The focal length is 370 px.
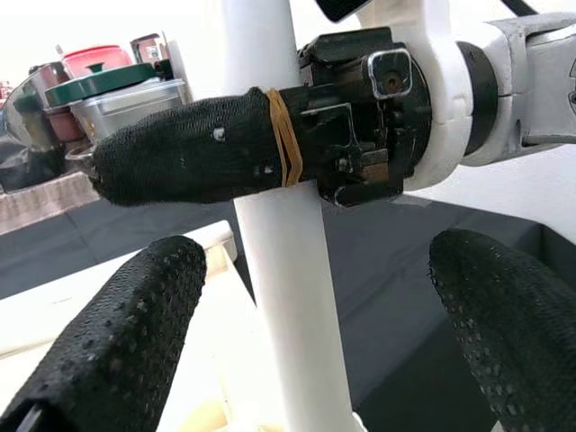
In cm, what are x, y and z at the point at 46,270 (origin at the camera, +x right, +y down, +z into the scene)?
(-36.1, 8.3, 53.6)

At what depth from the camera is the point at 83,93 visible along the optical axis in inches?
34.20

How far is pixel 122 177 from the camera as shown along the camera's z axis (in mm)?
89

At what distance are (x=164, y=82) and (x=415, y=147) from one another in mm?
930

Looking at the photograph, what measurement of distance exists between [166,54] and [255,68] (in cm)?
94.6

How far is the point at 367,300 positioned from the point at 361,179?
0.266 m

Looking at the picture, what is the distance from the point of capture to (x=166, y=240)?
91 millimetres

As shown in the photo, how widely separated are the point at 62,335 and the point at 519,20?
0.540ft

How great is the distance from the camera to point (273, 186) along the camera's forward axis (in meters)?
0.103

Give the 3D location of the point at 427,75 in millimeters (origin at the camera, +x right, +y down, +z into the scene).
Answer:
(42, -43, 112)

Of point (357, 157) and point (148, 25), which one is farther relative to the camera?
point (148, 25)

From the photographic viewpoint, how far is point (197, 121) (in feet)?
0.299

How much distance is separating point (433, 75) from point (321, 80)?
34mm

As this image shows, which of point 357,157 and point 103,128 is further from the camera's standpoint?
point 103,128

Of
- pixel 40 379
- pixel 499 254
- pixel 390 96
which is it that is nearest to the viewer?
pixel 40 379

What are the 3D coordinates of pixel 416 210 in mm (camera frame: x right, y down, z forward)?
(177, -6, 516)

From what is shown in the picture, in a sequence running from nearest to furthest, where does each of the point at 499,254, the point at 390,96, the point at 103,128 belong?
the point at 499,254
the point at 390,96
the point at 103,128

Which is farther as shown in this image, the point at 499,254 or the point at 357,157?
the point at 357,157

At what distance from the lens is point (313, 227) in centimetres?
12.6

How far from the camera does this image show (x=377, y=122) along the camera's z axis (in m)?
0.105

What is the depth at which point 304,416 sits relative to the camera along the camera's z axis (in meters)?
0.148

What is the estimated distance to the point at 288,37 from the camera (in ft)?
0.341
